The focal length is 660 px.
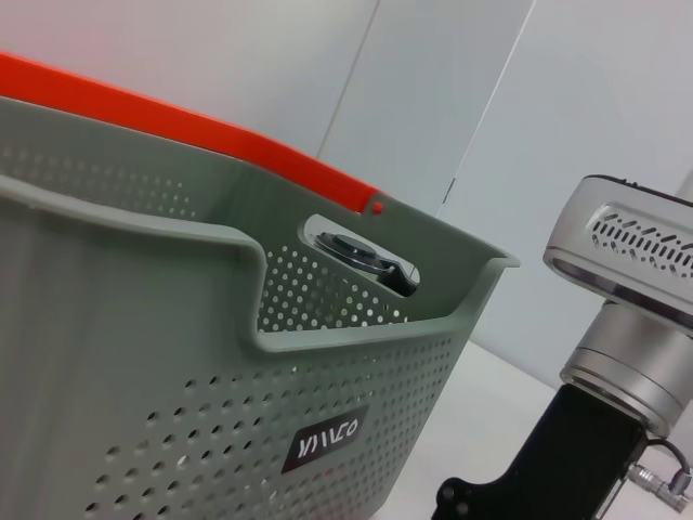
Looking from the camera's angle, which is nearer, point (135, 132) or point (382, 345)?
point (382, 345)

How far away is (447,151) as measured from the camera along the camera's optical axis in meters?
0.919

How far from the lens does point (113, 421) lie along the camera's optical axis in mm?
187

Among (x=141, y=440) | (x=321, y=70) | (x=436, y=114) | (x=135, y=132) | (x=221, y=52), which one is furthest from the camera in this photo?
(x=436, y=114)

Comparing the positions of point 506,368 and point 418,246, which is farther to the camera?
point 506,368

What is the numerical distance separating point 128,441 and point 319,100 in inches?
19.21

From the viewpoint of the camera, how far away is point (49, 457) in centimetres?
17.6

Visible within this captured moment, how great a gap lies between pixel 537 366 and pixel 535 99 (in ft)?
1.225

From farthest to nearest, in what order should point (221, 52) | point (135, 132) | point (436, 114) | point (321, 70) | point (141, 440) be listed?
point (436, 114)
point (321, 70)
point (221, 52)
point (135, 132)
point (141, 440)

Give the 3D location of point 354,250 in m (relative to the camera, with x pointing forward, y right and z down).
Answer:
(0.642, 0.015, -0.013)

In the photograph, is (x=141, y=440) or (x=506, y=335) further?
(x=506, y=335)

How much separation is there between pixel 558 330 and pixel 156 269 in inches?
32.68

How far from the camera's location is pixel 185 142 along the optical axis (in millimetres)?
478

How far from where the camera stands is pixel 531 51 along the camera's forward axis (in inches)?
36.24

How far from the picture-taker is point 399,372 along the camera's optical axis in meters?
0.325

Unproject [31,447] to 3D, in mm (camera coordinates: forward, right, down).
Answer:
(171, -79, 47)

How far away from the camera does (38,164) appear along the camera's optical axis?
0.398 metres

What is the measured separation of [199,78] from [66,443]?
380 mm

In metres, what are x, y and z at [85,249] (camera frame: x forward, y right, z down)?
(0.154, -0.059, -0.003)

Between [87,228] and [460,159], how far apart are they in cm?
86.4

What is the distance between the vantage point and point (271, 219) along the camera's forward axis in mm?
527

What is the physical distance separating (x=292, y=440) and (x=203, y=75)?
13.12 inches

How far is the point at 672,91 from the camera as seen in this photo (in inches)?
32.78
